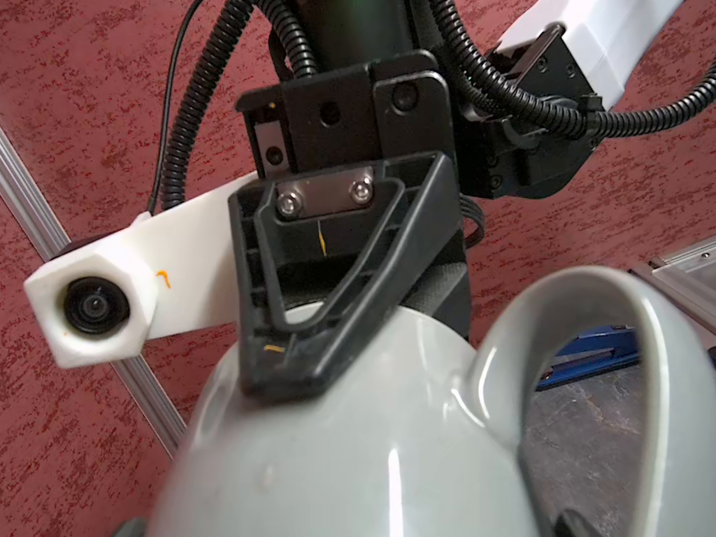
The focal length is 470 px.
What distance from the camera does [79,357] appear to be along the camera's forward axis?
15.4 centimetres

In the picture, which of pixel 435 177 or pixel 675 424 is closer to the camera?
pixel 675 424

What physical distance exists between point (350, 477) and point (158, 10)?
67.9 centimetres

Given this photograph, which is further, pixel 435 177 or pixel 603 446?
pixel 603 446

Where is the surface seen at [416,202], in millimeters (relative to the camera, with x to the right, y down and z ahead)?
(14, -15, 114)

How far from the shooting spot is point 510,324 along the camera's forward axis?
89mm

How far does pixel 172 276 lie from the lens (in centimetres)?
16.2

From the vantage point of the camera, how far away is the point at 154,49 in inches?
24.19

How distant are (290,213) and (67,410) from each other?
64.2cm

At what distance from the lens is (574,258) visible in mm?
715

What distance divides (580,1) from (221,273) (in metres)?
0.210

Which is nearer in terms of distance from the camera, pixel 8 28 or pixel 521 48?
pixel 521 48

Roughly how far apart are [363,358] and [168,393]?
79.5cm

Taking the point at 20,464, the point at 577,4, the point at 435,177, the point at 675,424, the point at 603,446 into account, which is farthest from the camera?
the point at 20,464

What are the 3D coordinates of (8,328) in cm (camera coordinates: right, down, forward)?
(-43.9, 7.1, 58.0)

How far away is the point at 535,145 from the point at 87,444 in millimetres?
675

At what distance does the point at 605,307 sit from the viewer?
2.98 inches

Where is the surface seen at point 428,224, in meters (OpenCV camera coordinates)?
(0.017, -0.010, 0.115)

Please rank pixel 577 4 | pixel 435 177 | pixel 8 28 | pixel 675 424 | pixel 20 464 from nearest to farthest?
pixel 675 424
pixel 435 177
pixel 577 4
pixel 20 464
pixel 8 28

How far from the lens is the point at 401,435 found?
73 millimetres

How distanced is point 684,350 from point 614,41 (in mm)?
223

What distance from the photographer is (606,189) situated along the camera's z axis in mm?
682

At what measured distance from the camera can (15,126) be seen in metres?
0.643
